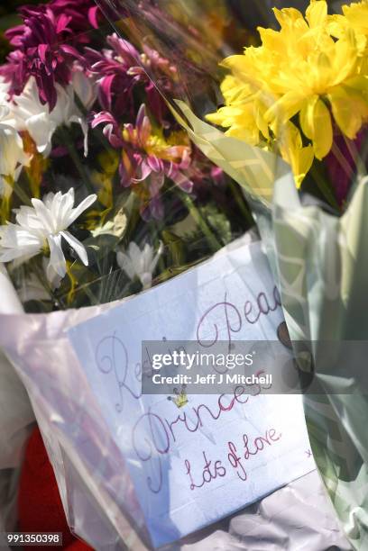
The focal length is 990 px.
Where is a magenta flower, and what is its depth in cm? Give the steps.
Position in the image: (148, 159)
Opposite edges: (105, 112), (162, 215)
Span in pixels = √((162 - 105)² + (215 - 112)²) = 118 px
Physical span ≈ 7.6 cm
Distance from the camera = focal length × physical span / span in pixels = 990 × 7.6 / 118 = 63.8 cm
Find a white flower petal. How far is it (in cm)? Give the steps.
Position in the image: (56, 257)
Opposite edges: (51, 280), (55, 235)
Span in pixels = √((55 - 51)² + (280 - 235)²) = 45 px
Physical span ≈ 2.7 cm
Distance from the camera = focal length × physical span / span in pixels = 990 × 2.7 / 45 = 59.4 cm
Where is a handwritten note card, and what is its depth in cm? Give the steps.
Position in the image: (205, 429)
Opposite edges: (186, 275), (207, 523)
Span in pixels = √((207 - 186)² + (523 - 275)²) = 249 px
Physical span ≈ 14.8 cm
Distance from the camera = focal length × physical span / span in pixels = 990 × 14.8 / 249 = 58.8 cm
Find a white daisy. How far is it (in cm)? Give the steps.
Position in the image: (59, 114)
Opposite edges: (13, 127), (94, 92)
Span in pixels = √((94 - 13)² + (127 - 92)²) = 88 px
Physical span ≈ 5.6 cm
Distance from the camera = focal length × physical span / span in pixels = 990 × 5.6 / 88 = 63.0 cm
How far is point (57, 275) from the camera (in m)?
0.614
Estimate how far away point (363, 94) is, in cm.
53.7
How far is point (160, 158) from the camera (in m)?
0.635
